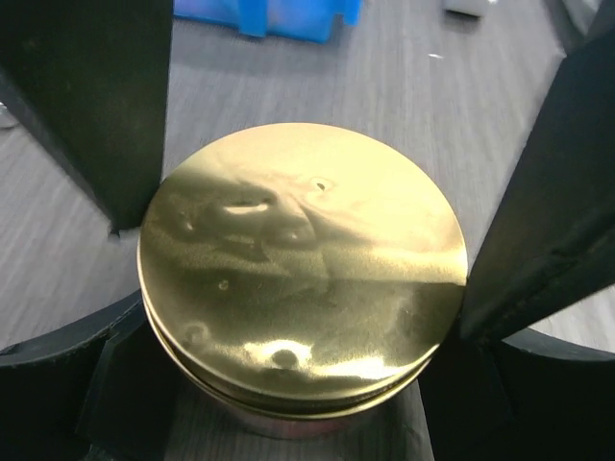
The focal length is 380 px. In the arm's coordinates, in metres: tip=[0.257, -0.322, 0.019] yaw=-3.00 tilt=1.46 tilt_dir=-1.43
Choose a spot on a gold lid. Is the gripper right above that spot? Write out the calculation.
Gold lid: pixel (302, 258)
Spot straight below the gripper: (299, 278)
Error right in the image ~ -0.001 m
Error up in the image ~ -0.024 m (as if seen from straight overhead; perspective puts the point's pixel above the landing spot)
Image right, in the arm's axes = (cos(yaw), sin(yaw)) = (cos(-3.00), sin(-3.00)) = (-0.990, -0.141)
Image up, in the arm's axes = (-sin(yaw), cos(yaw)) = (0.141, -0.990)
Move = error right * image right + error up * image up = -0.001 * (-0.990, -0.141) + (-0.024) * (0.141, -0.990) = (-0.002, 0.024) m
Target = tip + move = (0.257, -0.322) + (-0.002, 0.024) = (0.255, -0.298) m
Length of the move = sqrt((-0.002)**2 + 0.024**2) = 0.024 m
Lined up (within 0.02 m)? 0.024 >= 0.02, so no
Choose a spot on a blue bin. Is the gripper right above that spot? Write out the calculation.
Blue bin: pixel (304, 19)
Spot straight below the gripper: (299, 278)
Error right in the image ~ 0.001 m
Error up in the image ~ 0.177 m
Image right, in the arm's axes = (cos(yaw), sin(yaw)) = (cos(-3.00), sin(-3.00)) = (-0.990, -0.141)
Image up, in the arm's axes = (-sin(yaw), cos(yaw)) = (0.141, -0.990)
Move = error right * image right + error up * image up = 0.001 * (-0.990, -0.141) + 0.177 * (0.141, -0.990) = (0.024, -0.175) m
Target = tip + move = (0.257, -0.322) + (0.024, -0.175) = (0.281, -0.497) m
Length of the move = sqrt(0.024**2 + (-0.175)**2) = 0.177 m
Lined up (within 0.02 m)? 0.177 >= 0.02, so no
